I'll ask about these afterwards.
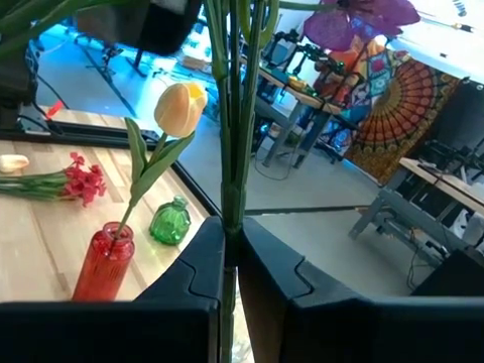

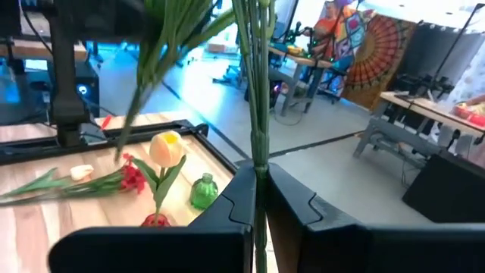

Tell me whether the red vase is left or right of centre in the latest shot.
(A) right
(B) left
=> B
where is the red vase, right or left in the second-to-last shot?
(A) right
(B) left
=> B
